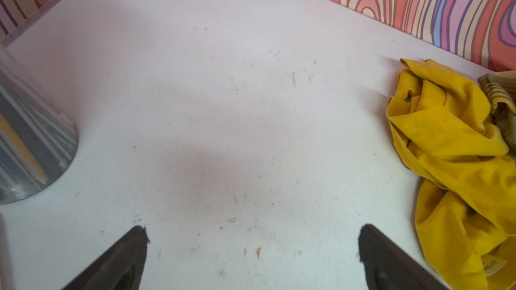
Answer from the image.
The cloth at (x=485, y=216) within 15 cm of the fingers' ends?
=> No
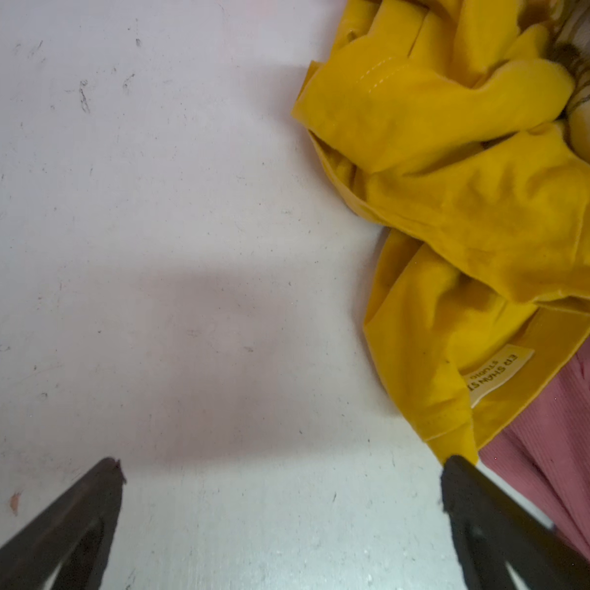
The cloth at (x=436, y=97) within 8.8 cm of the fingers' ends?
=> No
